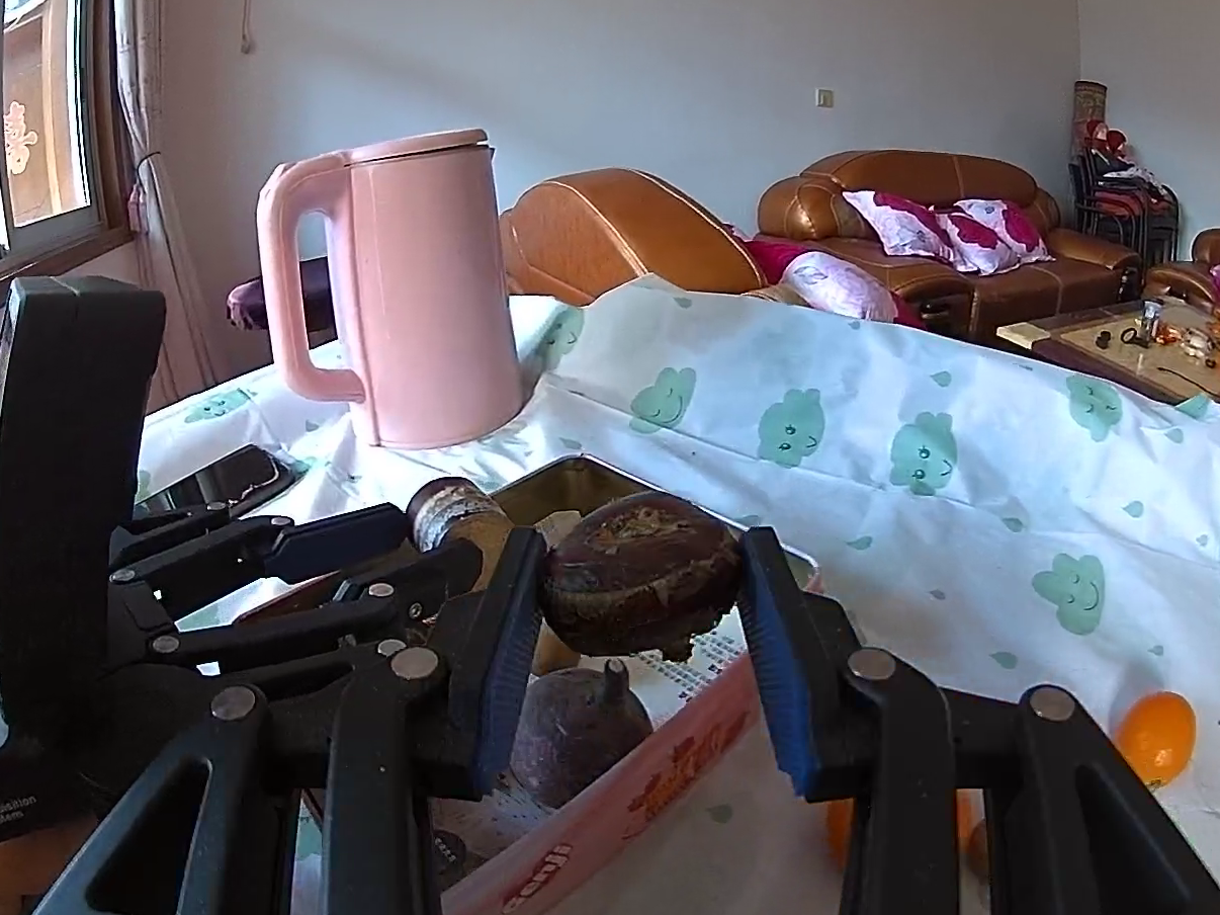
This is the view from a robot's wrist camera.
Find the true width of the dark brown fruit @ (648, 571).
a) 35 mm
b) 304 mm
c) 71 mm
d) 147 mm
a) 35 mm
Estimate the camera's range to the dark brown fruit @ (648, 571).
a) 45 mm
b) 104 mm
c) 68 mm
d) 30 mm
b) 104 mm
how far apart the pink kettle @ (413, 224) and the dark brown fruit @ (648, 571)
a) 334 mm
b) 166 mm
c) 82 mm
a) 334 mm
